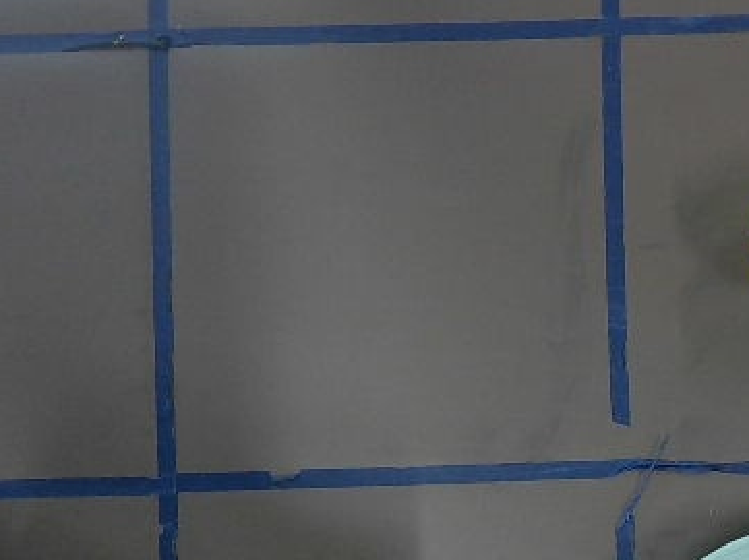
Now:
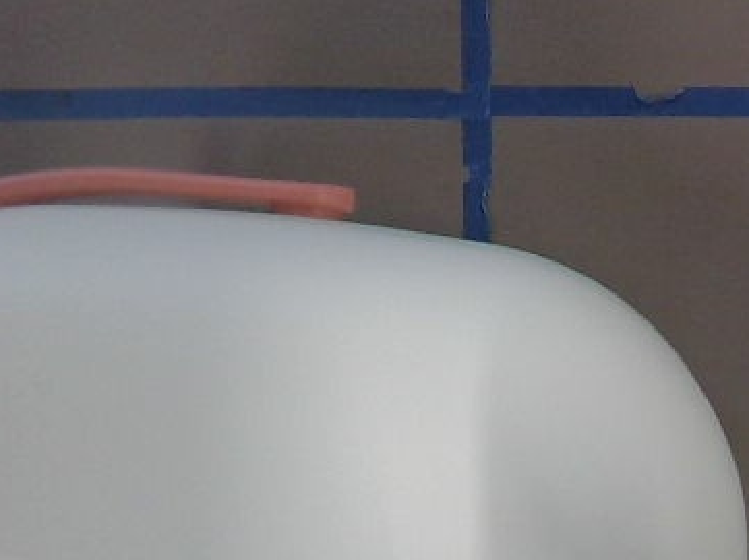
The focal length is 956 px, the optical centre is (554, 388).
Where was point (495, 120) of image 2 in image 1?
[179, 495]
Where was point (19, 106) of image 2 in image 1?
out of view
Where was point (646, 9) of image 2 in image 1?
[274, 423]
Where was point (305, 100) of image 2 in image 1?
[57, 486]
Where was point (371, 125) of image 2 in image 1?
[100, 500]
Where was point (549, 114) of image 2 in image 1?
[214, 490]
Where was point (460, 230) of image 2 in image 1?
out of view
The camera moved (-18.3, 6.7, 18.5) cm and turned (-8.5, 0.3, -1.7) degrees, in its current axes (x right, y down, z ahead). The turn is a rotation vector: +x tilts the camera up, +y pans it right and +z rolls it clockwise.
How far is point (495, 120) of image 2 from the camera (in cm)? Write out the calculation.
Match in image 1: (179, 495)
Lens distortion: small
With the camera's turn undone = (179, 495) rotated by (8.5, -0.3, 1.7) degrees = (174, 342)
Parallax in x = 174 − 495 = -321 px
Pixels from centre = 174 − 554 = -380 px
Depth = (focal length × move right − pixels from centre × move ahead) ÷ parallax = (956 × (-18.3) − (-380) × 18.5) ÷ (-321) = (-17494.8 − (-7030)) ÷ (-321) = -10464.8 ÷ (-321) = 32.6 cm
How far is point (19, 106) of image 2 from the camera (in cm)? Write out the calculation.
Match in image 1: out of view, so can't triangulate
Estimated depth ≈ 32.3 cm
